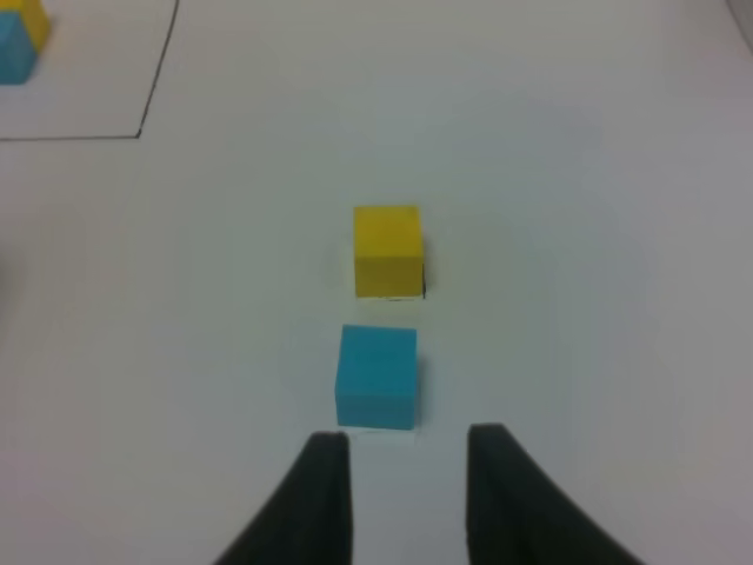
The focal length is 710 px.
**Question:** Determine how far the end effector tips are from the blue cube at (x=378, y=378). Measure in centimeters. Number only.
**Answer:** 24.6

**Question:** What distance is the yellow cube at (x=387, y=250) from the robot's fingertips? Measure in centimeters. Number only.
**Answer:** 30.1

